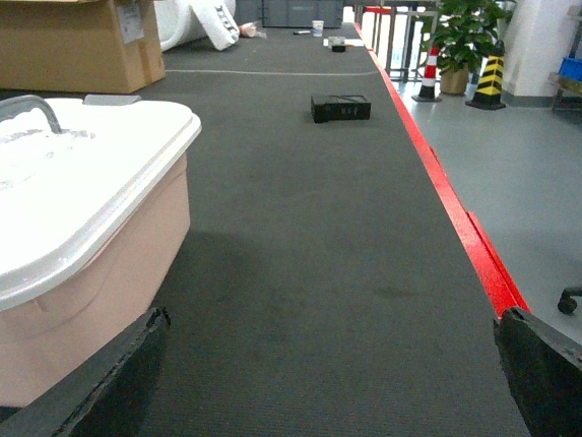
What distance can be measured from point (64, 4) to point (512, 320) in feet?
4.308

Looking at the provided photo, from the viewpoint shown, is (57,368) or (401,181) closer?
(57,368)

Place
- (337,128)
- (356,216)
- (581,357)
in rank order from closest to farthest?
(581,357) < (356,216) < (337,128)

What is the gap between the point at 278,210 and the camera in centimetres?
59.4

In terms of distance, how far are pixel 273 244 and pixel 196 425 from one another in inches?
9.83

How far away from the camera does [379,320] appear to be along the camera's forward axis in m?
0.398

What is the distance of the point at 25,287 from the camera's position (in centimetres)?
21.5

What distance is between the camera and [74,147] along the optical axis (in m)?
0.353

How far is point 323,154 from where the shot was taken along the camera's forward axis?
2.590ft

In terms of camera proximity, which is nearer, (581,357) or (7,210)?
(581,357)

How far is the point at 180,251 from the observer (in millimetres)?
501

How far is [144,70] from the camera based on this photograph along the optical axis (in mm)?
1262

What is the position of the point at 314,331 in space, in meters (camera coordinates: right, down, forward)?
(0.022, 0.108, 0.385)

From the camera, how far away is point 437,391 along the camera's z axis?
1.076 feet

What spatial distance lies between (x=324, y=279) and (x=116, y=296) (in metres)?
0.221

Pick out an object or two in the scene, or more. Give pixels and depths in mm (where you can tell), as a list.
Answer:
- box (74, 290): 257 mm
- small black block (339, 108): 962 mm
- plant (464, 19)

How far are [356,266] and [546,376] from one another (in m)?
0.396

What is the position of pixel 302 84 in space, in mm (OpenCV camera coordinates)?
(36, -428, 1310)
